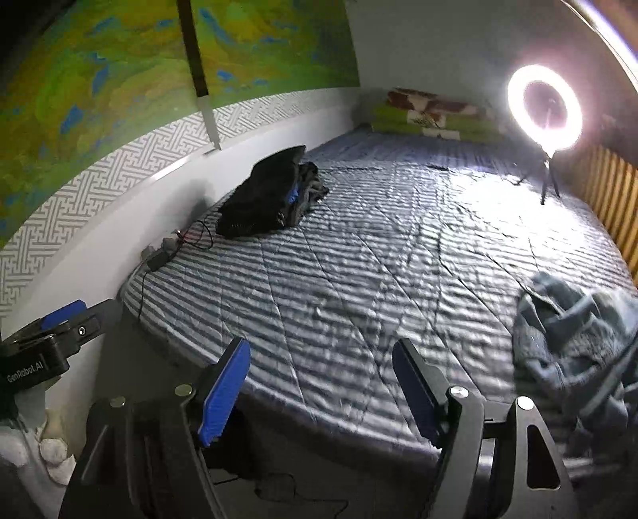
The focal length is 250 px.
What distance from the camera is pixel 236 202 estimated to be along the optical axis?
24.23 inches

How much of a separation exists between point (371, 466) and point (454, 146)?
1404 millimetres

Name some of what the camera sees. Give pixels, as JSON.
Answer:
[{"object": "tripod", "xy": [547, 170]}]

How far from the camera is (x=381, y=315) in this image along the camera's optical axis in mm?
360

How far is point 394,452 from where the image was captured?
0.676 feet

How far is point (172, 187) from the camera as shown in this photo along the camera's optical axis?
69.1cm

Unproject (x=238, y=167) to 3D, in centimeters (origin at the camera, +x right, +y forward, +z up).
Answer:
(-34.2, 91.8, 46.2)

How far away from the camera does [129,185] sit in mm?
531

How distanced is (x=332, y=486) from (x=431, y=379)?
0.248m

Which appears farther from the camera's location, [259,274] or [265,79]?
[265,79]

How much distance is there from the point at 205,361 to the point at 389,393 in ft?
0.937

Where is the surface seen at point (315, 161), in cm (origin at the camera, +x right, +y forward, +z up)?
(-2.3, 106.7, 54.6)

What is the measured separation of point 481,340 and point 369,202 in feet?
1.549

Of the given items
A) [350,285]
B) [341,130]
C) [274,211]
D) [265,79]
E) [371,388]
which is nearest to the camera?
[371,388]

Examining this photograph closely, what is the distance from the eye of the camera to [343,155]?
107.4 cm

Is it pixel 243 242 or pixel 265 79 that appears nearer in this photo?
pixel 243 242

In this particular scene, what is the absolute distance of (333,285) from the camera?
430 mm

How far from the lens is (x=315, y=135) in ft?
4.224
